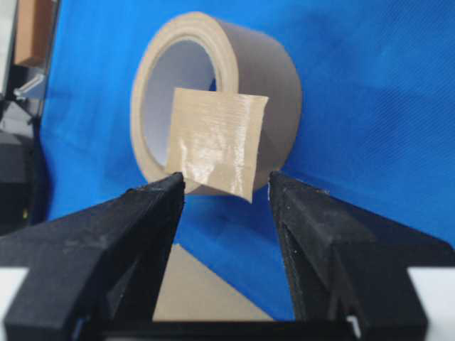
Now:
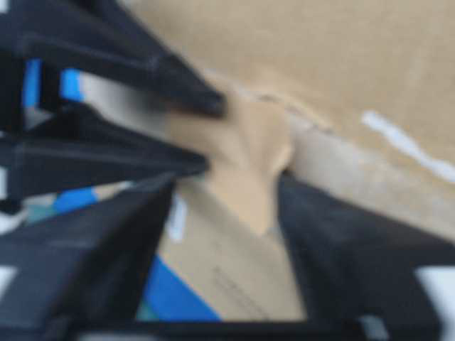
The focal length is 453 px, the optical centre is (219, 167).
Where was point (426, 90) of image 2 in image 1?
out of view
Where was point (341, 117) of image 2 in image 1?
out of view
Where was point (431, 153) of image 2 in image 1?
out of view
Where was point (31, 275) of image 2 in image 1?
on the gripper
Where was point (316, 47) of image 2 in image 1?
out of view
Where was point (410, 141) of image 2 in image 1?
out of view
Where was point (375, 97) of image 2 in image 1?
out of view
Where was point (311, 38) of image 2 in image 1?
out of view
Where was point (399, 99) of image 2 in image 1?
out of view
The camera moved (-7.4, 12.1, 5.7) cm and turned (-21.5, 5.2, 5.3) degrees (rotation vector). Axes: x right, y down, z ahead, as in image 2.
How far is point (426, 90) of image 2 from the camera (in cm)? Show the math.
Match in image 1: out of view, so can't triangulate
Depth ≈ 13.2 cm
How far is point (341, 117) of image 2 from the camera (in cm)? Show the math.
Match in image 1: out of view, so can't triangulate
Depth ≈ 15.3 cm
